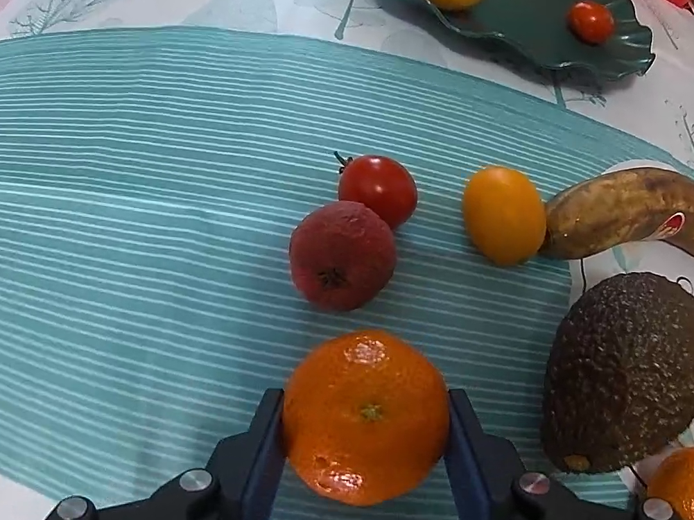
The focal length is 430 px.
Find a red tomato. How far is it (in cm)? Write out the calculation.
Pixel: (374, 182)
Opposite edges: (342, 166), (415, 206)
Size in the image = sqrt((415 - 342)**2 + (206 - 166)**2) = 83 px
True size ~ 2.9 cm
Distance = focal length * true size / size in the image = 430 * 2.9 / 83 = 15.0 cm
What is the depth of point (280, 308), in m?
0.144
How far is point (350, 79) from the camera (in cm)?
18.4
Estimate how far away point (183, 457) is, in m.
0.123
